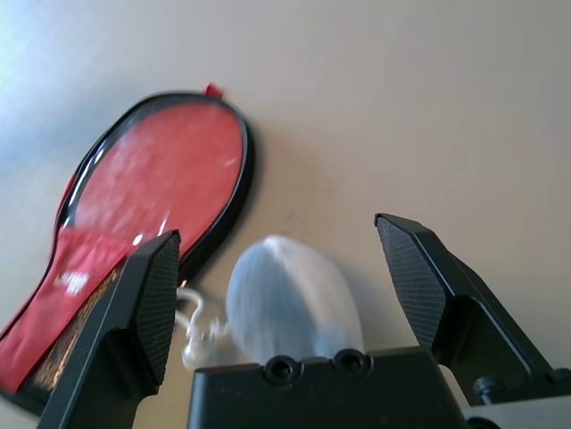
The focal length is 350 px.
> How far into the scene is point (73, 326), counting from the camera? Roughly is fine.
275 mm
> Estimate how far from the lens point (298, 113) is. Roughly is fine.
324 mm
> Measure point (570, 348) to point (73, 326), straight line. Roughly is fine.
342 mm
